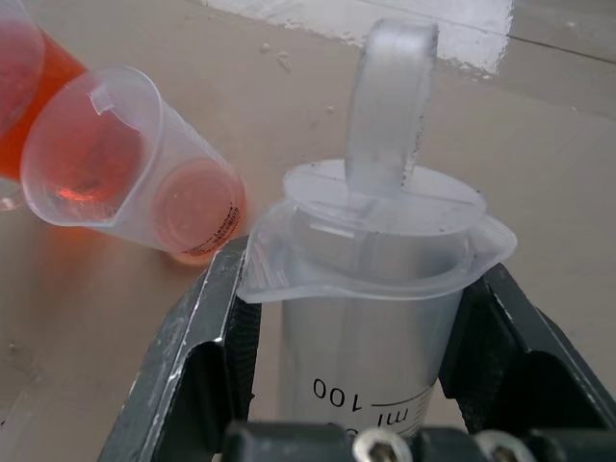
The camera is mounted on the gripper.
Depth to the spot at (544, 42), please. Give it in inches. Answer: Depth: 7.8in.
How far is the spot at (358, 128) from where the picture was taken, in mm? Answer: It's roughly 62mm from the lens.
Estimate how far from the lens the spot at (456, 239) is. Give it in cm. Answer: Looks like 6.6cm.
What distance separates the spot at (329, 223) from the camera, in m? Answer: Maybe 0.067m.
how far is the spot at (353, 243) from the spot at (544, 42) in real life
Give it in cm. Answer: Best guess: 20.5cm.
